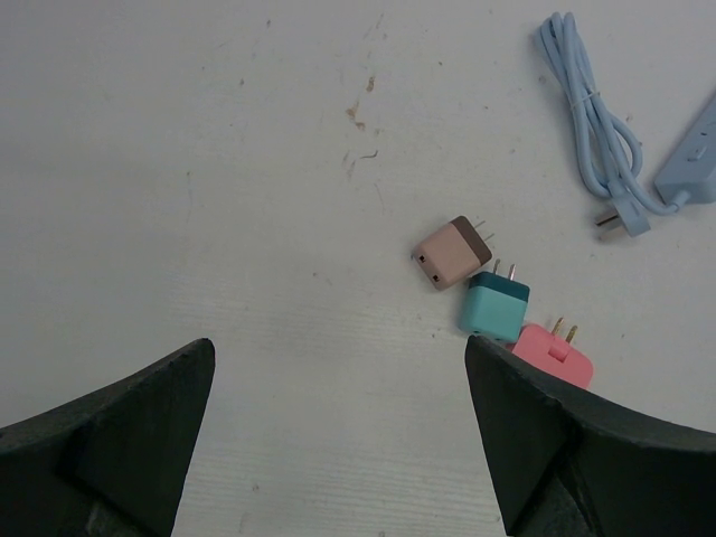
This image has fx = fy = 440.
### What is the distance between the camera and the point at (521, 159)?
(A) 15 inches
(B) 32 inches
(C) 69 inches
A

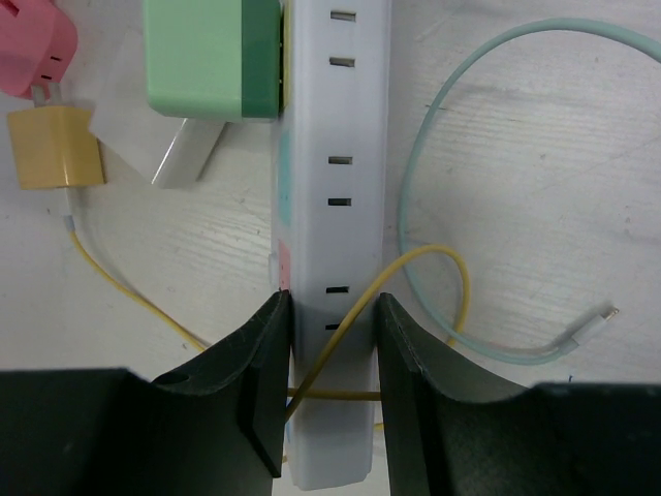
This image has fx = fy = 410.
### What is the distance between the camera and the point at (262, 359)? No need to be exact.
3 inches

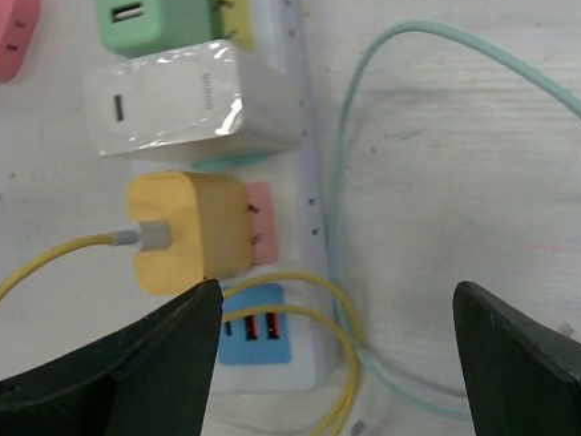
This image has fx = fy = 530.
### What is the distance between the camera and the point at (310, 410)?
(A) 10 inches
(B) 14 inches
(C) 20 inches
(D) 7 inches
A

